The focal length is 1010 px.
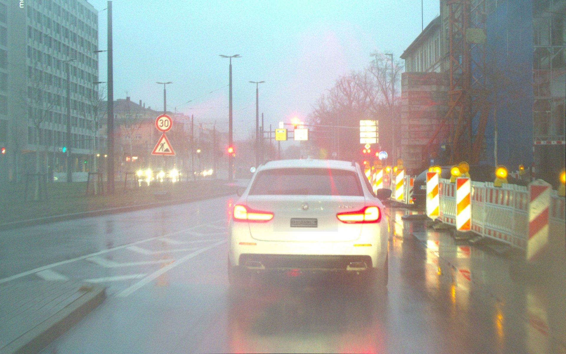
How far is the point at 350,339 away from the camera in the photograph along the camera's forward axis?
33.6ft

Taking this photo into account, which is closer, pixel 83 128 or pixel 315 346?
pixel 315 346

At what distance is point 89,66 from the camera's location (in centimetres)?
3338

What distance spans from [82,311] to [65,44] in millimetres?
25252

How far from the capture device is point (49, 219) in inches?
875

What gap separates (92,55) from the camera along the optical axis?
33.4m

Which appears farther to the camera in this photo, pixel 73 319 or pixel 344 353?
pixel 344 353

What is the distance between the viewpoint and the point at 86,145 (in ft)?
110

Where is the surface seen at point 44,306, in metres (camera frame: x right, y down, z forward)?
(-2.11, 1.18, 9.01)

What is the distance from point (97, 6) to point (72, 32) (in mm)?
1162

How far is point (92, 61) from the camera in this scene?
33.3 m

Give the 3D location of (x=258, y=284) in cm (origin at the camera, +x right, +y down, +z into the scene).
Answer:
(-23, 113, 1038)

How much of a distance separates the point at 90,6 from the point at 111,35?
1.15 metres

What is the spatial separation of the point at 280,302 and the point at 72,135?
953 inches

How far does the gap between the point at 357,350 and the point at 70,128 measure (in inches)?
972

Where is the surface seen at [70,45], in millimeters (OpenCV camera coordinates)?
(-6924, -4165, 33142)

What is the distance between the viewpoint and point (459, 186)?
76.9ft

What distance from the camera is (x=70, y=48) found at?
3319cm

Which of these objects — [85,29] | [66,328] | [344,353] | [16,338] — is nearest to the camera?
[16,338]

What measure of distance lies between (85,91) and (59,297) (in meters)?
24.5

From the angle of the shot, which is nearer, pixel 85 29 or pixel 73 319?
pixel 73 319

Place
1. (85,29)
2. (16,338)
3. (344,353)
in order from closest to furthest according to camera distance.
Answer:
(16,338) < (344,353) < (85,29)

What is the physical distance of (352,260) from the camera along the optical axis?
10358 millimetres
